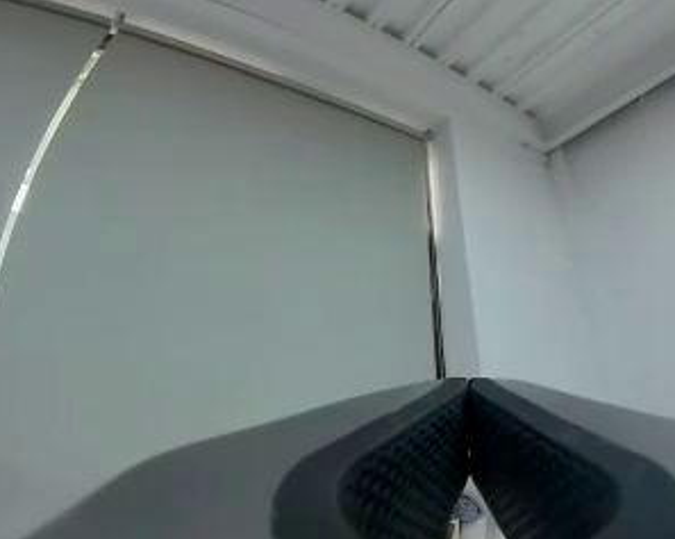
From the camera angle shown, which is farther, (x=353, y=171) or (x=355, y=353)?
(x=353, y=171)

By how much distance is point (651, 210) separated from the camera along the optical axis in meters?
1.37

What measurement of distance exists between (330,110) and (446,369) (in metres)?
1.35

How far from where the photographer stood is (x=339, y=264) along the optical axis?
1.45 metres

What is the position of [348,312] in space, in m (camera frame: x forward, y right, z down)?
(1.414, 0.042, 0.173)

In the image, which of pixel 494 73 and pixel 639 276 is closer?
pixel 639 276

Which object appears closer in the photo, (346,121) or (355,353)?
(355,353)

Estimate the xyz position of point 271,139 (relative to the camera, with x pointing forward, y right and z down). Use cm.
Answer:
(145.4, -29.9, -53.8)

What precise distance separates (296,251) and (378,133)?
2.618ft

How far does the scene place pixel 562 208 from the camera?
1.91m

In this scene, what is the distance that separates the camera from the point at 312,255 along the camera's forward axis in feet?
4.62

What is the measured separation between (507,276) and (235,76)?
62.05 inches

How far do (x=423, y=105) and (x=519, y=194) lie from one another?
2.506ft

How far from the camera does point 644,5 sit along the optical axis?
97.6 cm

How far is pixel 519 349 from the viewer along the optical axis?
1.42m

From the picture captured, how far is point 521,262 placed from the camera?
5.245 ft

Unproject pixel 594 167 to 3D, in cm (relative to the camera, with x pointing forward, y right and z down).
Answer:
(170.9, 161.1, -64.1)

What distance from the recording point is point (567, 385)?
1.47m

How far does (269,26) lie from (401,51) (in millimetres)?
681

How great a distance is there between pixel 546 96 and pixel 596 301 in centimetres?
138.3

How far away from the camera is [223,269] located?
125.7 cm
